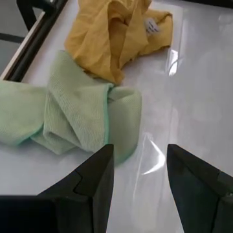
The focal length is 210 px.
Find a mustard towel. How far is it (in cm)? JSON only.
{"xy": [116, 39], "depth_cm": 38.8}
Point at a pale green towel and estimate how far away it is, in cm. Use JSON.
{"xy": [64, 113], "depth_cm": 31.3}
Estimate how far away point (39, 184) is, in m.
0.318
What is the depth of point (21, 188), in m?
0.314
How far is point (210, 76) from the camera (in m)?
0.421
